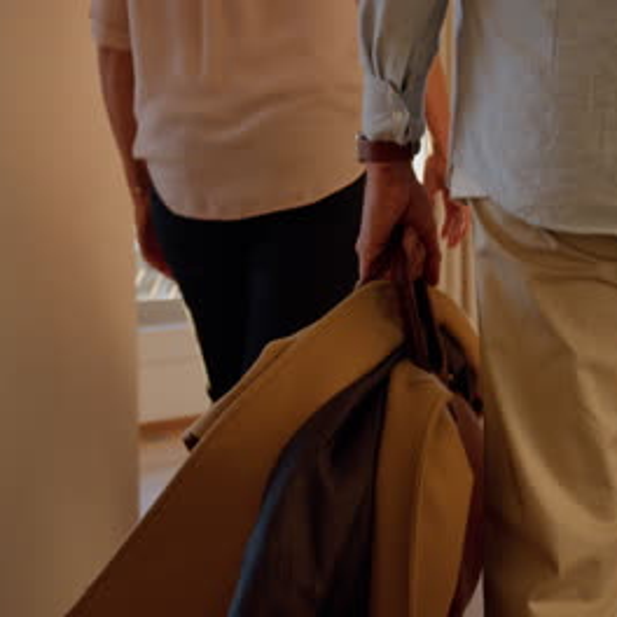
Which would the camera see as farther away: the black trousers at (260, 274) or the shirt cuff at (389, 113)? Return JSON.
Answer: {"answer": "black trousers"}
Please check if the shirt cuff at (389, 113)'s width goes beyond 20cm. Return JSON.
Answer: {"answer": false}
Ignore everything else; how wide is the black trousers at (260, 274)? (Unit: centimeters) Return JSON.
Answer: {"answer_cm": 35}
